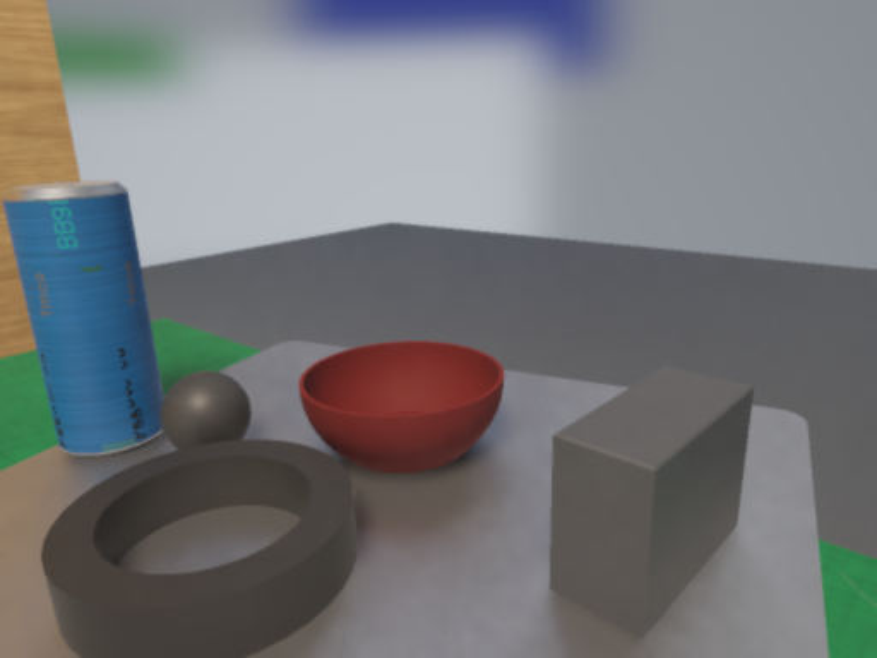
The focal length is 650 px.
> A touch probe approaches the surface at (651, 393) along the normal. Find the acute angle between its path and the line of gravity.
about 0 degrees
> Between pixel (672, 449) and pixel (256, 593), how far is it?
about 13 cm
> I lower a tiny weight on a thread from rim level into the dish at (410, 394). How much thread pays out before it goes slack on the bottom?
about 4 cm
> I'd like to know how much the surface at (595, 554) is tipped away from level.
about 90 degrees
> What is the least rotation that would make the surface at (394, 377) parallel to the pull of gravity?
about 26 degrees
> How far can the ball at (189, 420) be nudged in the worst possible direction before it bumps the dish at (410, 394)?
about 3 cm
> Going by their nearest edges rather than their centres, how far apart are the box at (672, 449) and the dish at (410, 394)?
about 7 cm
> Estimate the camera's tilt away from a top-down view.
about 73 degrees
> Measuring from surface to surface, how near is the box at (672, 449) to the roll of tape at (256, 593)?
about 7 cm
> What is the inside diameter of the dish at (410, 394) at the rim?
about 10 cm
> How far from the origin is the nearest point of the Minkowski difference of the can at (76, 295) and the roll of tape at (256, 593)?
about 6 cm
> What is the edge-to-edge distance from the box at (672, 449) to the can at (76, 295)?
about 22 cm
